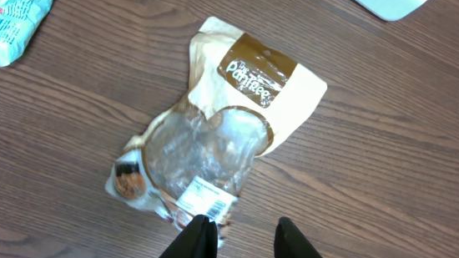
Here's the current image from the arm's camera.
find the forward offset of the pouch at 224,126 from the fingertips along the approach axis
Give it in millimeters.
192 mm
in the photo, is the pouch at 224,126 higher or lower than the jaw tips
Higher
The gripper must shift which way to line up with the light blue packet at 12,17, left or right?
Left
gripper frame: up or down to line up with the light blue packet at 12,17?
Up
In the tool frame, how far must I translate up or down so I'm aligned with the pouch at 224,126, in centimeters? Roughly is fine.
5 cm down
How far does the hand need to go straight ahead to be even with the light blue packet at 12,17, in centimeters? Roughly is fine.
20 cm
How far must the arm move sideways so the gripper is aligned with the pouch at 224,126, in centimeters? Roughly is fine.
2 cm left
